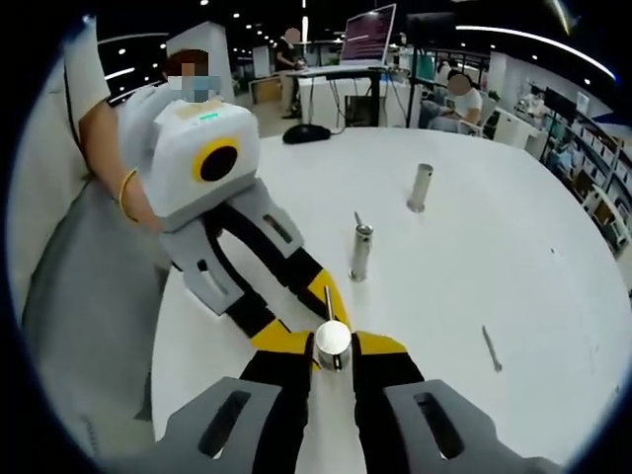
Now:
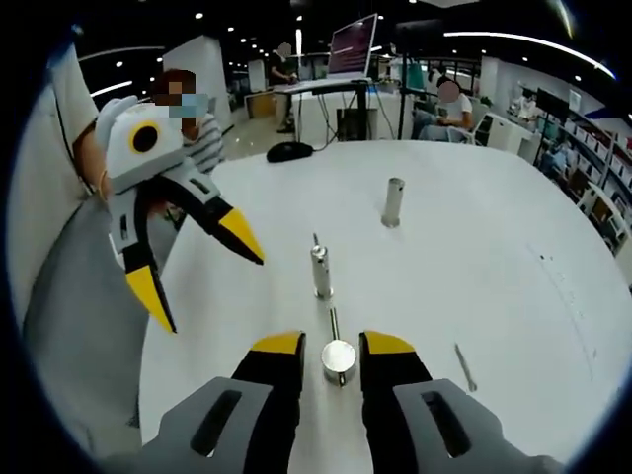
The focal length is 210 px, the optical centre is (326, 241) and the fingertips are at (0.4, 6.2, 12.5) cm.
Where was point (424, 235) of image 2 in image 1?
[447, 221]
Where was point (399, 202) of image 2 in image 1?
[426, 188]
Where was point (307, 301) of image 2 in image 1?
[342, 282]
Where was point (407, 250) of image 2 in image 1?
[431, 235]
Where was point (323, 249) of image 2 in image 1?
[368, 228]
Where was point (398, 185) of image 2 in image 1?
[428, 170]
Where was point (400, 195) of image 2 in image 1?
[428, 181]
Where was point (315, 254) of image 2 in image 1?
[360, 233]
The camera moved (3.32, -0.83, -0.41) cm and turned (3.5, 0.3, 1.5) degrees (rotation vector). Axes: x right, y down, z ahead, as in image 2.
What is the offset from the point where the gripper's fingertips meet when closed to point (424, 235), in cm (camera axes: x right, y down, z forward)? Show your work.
In image 1: (447, 221)
Lens distortion: too large to triangulate
Depth ≈ 25.6 cm
Right of the camera ≈ 12.9 cm
Down from the camera ≈ -0.7 cm
Offset = (right, down, depth) - fingertips = (12.9, -0.7, 25.6) - (0.4, 6.2, 12.5) = (12.5, -6.9, 13.1) cm
Is that point where the fingertips would close? no
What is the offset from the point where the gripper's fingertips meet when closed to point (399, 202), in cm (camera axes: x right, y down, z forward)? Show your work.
In image 1: (426, 188)
Lens distortion: too large to triangulate
Depth ≈ 24.7 cm
Right of the camera ≈ 9.1 cm
Down from the camera ≈ -4.7 cm
Offset = (right, down, depth) - fingertips = (9.1, -4.7, 24.7) - (0.4, 6.2, 12.5) = (8.7, -10.9, 12.2) cm
Is that point where the fingertips would close? no
